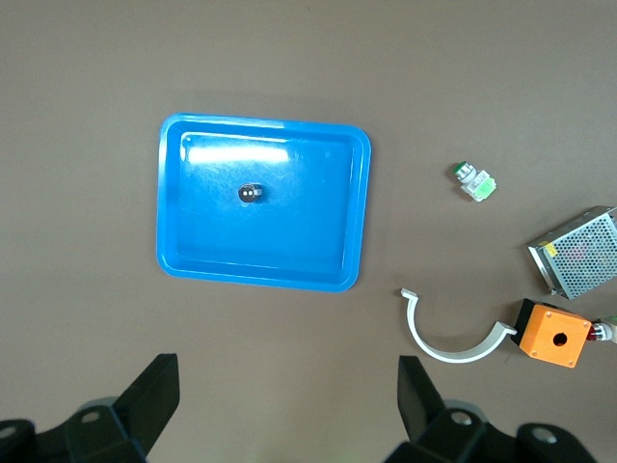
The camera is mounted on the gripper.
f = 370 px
(1) What's the depth to the spot at pixel 430,234?
Solution: 61.7 centimetres.
(2) i need the depth for the spot at pixel 474,144
Solution: 59.3 centimetres.
(3) What's the distance from my viewpoint to the spot at pixel 453,179?
Solution: 60.3 centimetres.
(4) So how far away from us is the spot at pixel 332,301 in this picture?
Solution: 64.1 centimetres.
(5) What's the depth to the spot at pixel 487,394?
Solution: 65.1 centimetres.
